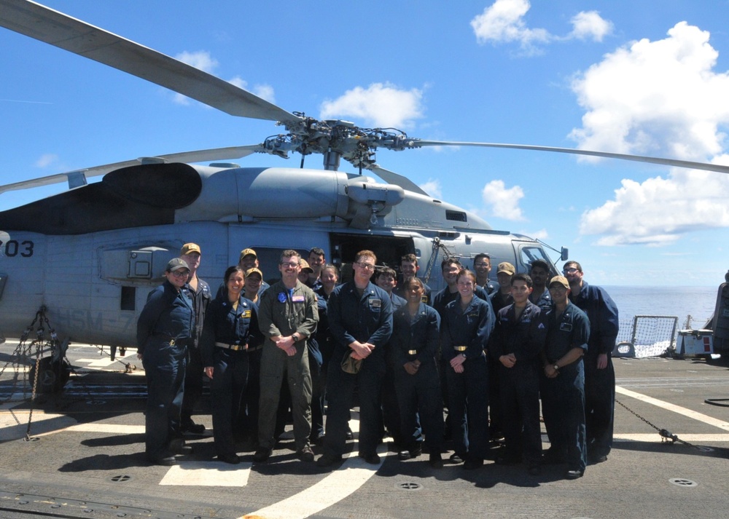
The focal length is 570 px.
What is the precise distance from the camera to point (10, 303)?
749 centimetres

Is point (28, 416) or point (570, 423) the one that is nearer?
point (570, 423)

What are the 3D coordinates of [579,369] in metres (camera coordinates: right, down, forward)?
(2.02, 1.04, 5.34)

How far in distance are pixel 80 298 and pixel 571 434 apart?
20.5 feet

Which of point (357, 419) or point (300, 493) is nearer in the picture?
point (300, 493)

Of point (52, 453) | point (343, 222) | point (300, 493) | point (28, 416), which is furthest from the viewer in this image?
point (343, 222)

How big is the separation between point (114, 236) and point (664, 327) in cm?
1625

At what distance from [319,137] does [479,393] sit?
15.8 feet

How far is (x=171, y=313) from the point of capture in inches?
201

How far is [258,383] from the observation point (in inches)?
224

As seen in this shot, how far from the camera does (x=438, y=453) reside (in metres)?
5.31

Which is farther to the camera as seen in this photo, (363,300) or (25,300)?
(25,300)

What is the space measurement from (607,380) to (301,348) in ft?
10.2

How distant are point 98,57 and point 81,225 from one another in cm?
269

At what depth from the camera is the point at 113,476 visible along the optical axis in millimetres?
4719

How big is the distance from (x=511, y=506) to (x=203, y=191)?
5575 millimetres

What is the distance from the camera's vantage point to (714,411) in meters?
8.34

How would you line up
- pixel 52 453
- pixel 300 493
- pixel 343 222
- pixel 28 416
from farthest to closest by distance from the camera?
pixel 343 222 > pixel 28 416 > pixel 52 453 > pixel 300 493

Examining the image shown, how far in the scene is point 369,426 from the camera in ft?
17.4

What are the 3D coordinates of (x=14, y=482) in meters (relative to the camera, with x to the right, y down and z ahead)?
(-2.76, 1.76, 4.47)

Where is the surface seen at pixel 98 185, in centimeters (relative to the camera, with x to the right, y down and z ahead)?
(-370, -104, 790)

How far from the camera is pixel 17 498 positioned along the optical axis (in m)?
4.10

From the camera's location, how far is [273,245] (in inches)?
314
